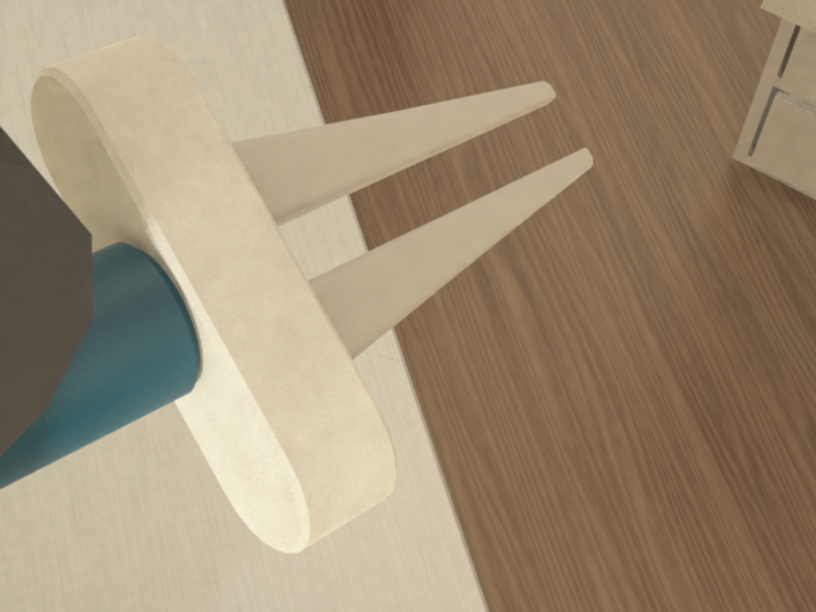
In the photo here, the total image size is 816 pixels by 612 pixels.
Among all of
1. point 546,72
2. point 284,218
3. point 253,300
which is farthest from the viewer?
point 546,72

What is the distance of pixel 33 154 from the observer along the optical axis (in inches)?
31.29

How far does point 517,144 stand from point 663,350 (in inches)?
14.36

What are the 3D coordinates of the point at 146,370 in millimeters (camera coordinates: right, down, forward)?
(-64, 16, 320)

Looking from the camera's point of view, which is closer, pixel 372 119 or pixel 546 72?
pixel 372 119

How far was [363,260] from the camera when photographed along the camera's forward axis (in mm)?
368

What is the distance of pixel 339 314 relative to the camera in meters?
0.358

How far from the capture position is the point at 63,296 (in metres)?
0.215

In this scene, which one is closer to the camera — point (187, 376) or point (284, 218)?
point (187, 376)

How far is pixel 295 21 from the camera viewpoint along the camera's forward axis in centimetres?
190.1

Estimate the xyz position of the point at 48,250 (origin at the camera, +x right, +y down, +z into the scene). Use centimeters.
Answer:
(-5.7, -0.9, 20.5)

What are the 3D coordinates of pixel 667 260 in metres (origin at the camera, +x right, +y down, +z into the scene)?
(0.336, -0.059, 1.686)

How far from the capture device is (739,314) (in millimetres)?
1643

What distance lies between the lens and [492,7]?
1921mm

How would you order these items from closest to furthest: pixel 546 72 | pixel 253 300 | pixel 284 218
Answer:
pixel 253 300 < pixel 284 218 < pixel 546 72

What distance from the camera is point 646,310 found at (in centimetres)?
164.5

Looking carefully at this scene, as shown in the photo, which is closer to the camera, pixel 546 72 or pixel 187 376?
pixel 187 376

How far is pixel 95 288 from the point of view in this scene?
1.045ft

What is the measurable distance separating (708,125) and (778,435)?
0.479 metres

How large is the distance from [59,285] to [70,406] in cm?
10.4

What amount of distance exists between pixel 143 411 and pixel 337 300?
6.3 cm

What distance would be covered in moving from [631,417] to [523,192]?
47.14 inches

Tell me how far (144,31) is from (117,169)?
55.2 centimetres
